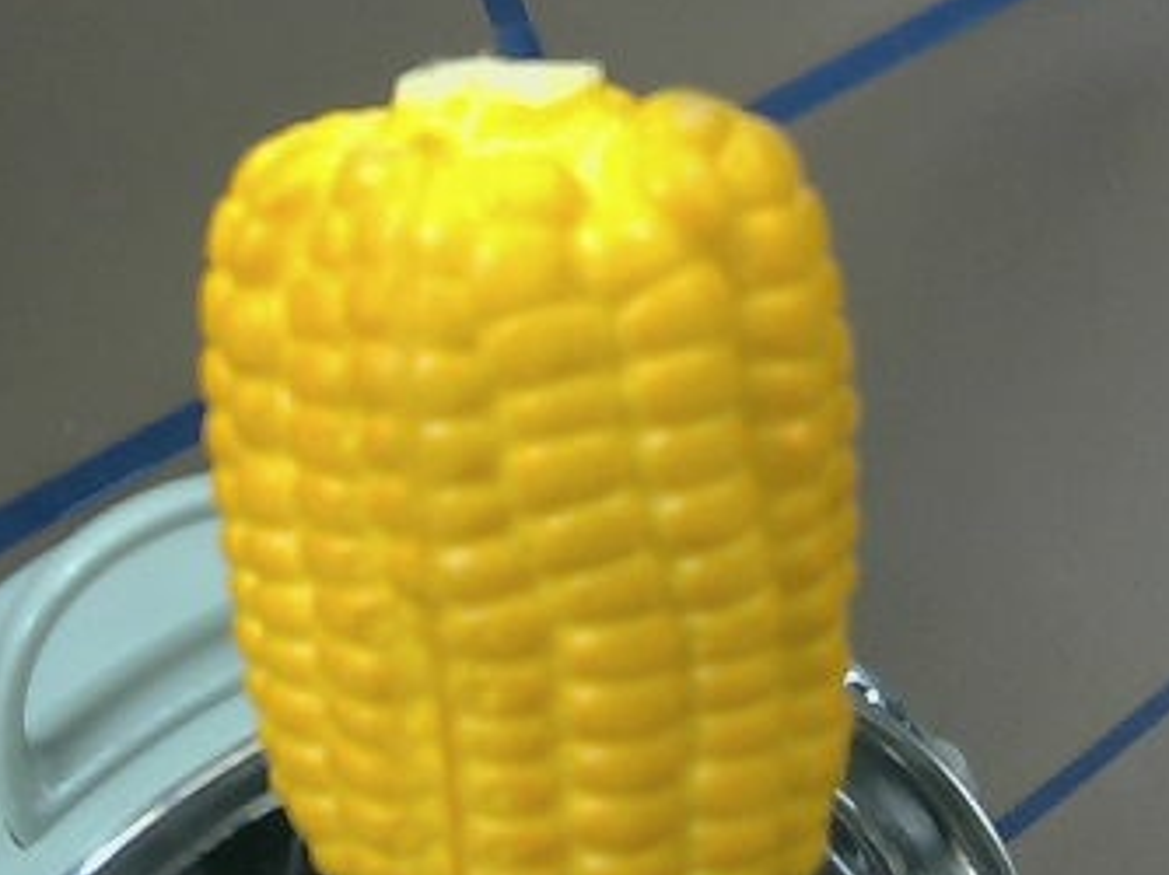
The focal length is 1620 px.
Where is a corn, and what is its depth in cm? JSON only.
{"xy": [533, 404], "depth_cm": 10.7}
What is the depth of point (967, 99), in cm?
44.6
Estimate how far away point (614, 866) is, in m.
0.116
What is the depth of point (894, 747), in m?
0.295
